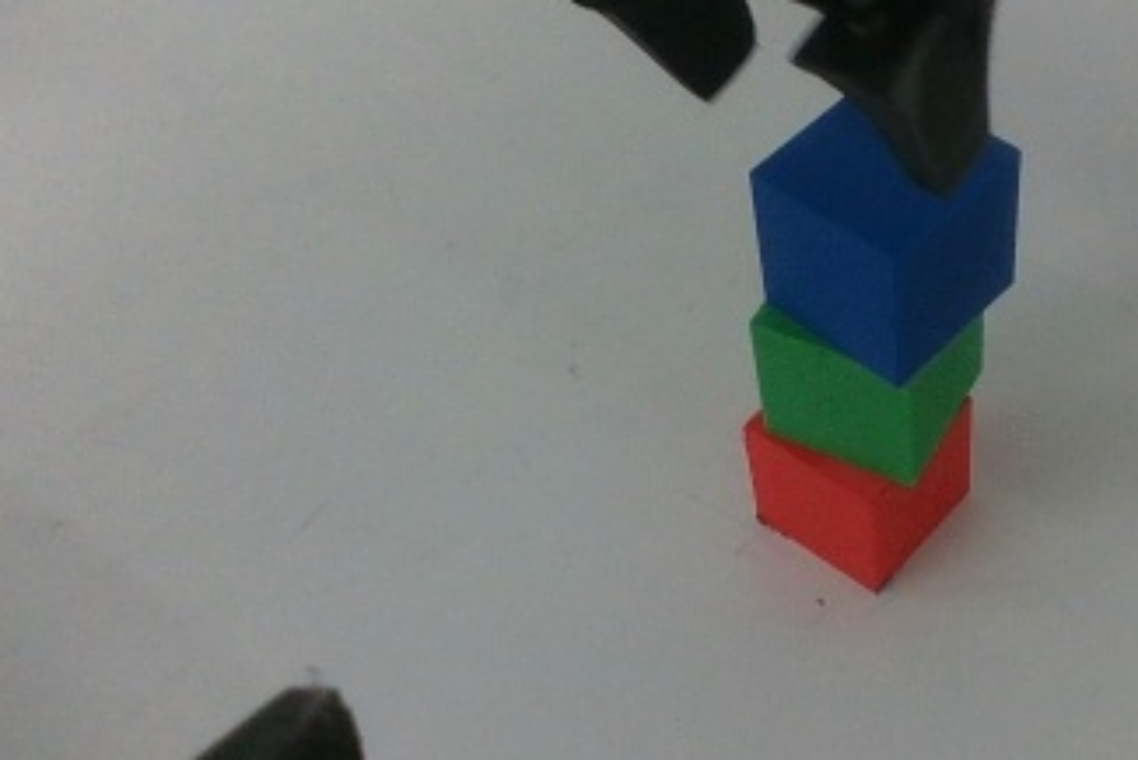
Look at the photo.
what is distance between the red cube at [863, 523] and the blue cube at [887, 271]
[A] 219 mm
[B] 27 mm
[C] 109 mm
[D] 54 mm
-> C
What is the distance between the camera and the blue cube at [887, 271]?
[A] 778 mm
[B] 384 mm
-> B
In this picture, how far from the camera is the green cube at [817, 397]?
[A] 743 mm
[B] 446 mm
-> B
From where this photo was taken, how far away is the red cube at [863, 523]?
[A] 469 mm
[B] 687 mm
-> A
